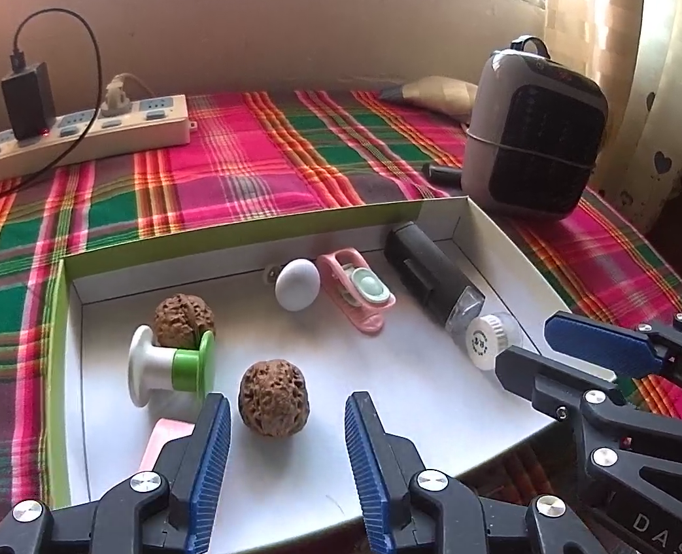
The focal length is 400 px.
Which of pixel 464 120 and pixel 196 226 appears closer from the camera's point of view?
pixel 196 226

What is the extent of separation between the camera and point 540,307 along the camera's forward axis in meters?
0.208

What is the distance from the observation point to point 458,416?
0.175 m

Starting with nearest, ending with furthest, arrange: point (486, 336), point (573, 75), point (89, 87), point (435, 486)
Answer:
point (435, 486)
point (486, 336)
point (573, 75)
point (89, 87)

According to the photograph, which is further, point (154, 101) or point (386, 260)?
point (154, 101)

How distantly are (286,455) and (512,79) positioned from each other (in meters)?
0.270

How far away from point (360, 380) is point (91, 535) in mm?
139

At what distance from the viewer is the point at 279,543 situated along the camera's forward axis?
0.312ft

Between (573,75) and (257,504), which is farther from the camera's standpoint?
(573,75)

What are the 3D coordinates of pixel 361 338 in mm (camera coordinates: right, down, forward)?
(11, 30, 199)

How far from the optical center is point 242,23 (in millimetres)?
414

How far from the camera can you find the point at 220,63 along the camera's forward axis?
0.436 metres

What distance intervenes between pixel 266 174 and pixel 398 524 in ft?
0.895

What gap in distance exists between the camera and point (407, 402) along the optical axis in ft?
0.580

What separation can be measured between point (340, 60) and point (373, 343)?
0.433m

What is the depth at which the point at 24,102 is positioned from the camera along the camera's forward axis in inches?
9.79

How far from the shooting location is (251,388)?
143 millimetres

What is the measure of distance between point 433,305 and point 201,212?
158mm

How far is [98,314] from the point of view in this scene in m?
0.179

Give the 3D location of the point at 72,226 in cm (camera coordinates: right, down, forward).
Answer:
(-18.0, -3.7, 22.9)

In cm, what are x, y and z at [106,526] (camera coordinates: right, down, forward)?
(-4.2, 4.7, 5.5)

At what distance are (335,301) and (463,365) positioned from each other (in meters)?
0.075

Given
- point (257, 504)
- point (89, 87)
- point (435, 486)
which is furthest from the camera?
point (89, 87)
